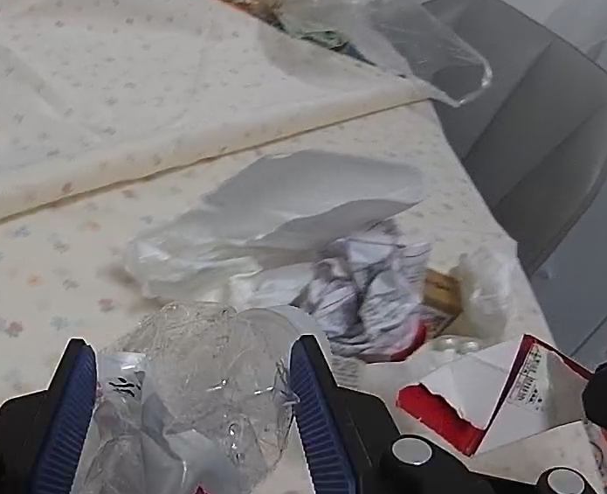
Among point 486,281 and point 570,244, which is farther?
point 570,244

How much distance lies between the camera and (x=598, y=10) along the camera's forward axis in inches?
43.30

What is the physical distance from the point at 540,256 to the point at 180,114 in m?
0.561

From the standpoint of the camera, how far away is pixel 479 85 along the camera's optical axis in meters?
0.567

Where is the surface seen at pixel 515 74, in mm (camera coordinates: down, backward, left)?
(-279, -833, -372)

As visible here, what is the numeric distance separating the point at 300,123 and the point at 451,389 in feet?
1.038

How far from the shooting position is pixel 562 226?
0.695m

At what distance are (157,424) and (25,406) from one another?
37mm

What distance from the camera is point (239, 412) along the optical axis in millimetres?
127

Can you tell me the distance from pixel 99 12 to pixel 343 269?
1.239ft

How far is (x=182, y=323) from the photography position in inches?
5.64

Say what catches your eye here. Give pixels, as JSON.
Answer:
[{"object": "crushed clear plastic bottle", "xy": [181, 442]}]

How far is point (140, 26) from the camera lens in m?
0.483

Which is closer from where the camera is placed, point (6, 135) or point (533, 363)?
point (533, 363)

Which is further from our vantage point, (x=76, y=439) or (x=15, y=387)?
(x=15, y=387)

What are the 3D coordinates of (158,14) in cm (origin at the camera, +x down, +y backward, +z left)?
(-23.7, -49.7, 14.1)

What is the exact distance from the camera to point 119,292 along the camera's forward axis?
25.0 centimetres

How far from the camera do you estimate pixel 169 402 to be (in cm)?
12.3
